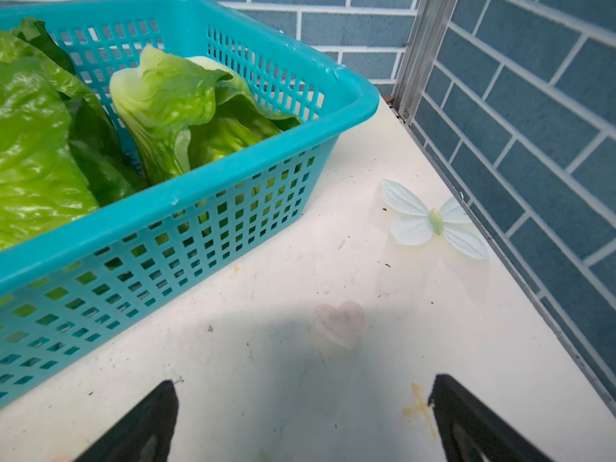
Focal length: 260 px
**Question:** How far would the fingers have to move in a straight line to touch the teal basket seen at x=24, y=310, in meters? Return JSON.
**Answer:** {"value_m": 0.114}

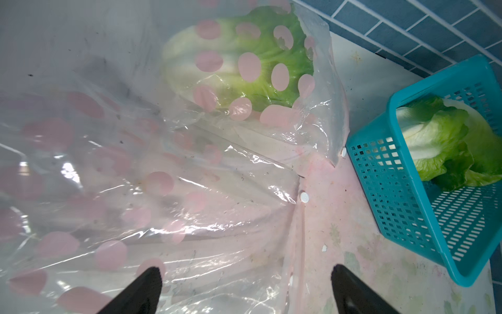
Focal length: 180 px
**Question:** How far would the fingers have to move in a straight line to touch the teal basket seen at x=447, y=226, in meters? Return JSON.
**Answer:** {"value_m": 0.437}

